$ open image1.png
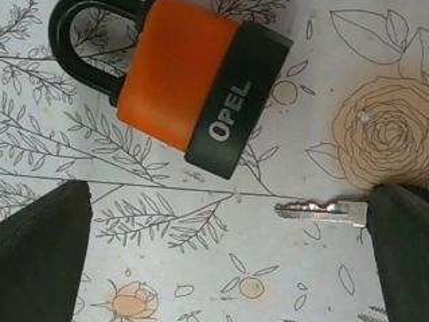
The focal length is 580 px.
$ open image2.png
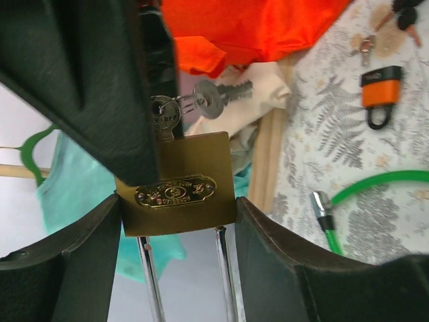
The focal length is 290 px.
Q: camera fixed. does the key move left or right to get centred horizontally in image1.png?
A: left
